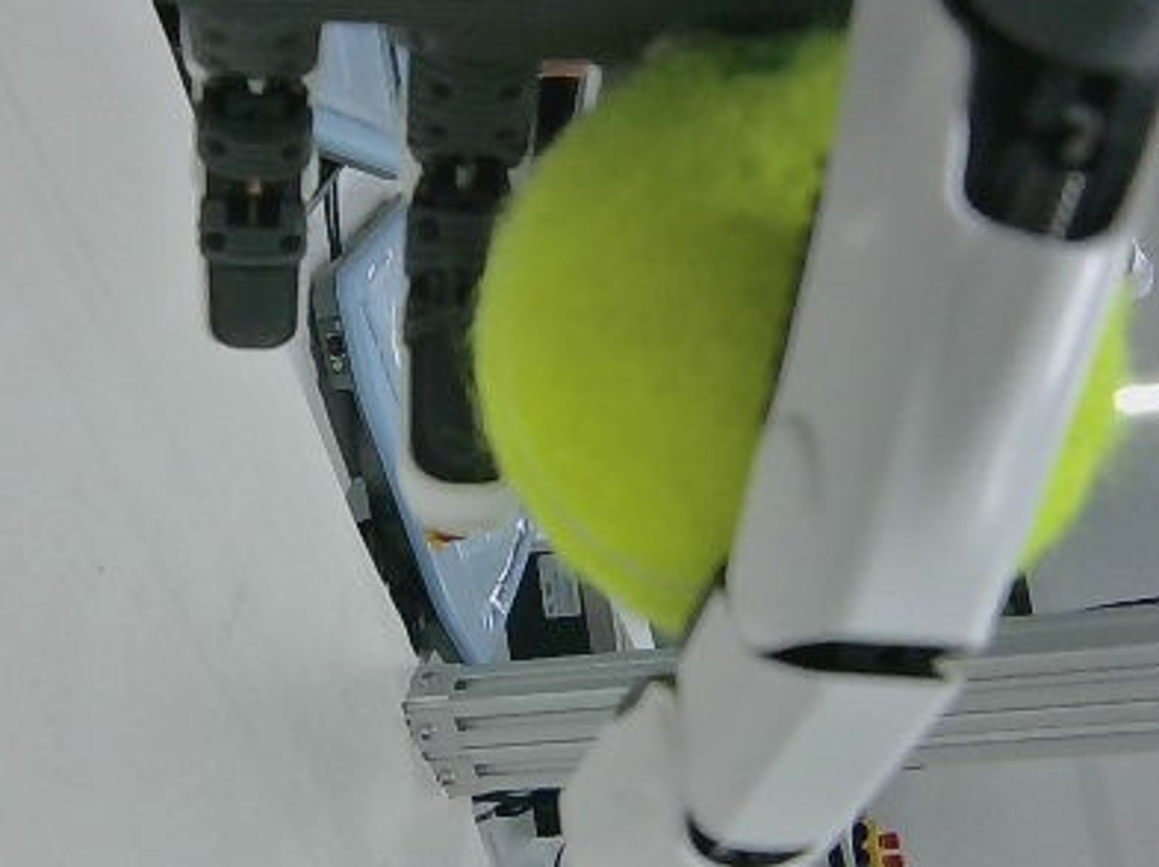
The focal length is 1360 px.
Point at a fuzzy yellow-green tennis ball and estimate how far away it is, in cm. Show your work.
Location: (635, 305)
Endpoints: (572, 564), (698, 45)
Size in pixels = √((698 - 572)² + (564 - 45)²) = 534 px
Physical size ≈ 4.5 cm
Depth = focal length × physical size / size in pixels = 1360 × 4.5 / 534 = 11.5 cm
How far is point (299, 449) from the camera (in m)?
0.638
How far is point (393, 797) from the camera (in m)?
0.677
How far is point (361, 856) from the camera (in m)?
0.636
